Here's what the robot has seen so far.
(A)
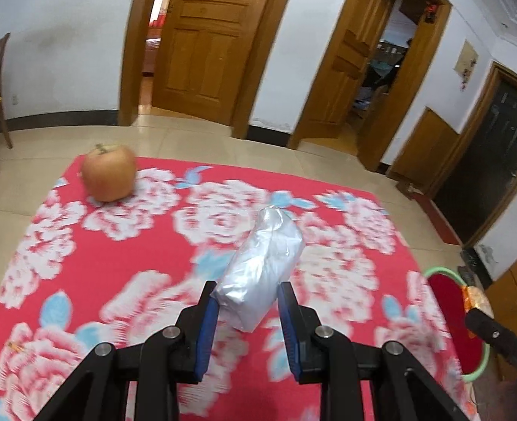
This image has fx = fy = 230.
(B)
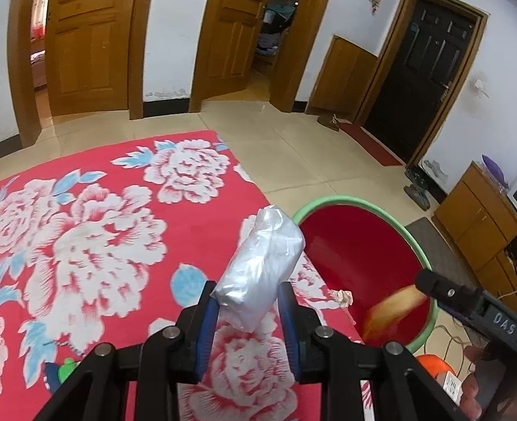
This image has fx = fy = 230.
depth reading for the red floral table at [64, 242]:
6.5 inches
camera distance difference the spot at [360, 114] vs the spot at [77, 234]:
86.6 inches
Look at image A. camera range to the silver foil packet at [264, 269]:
4.5 inches
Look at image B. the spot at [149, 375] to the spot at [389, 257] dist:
15.7 inches
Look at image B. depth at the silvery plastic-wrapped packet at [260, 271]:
4.5 inches
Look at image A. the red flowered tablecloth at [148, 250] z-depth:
8.1 inches
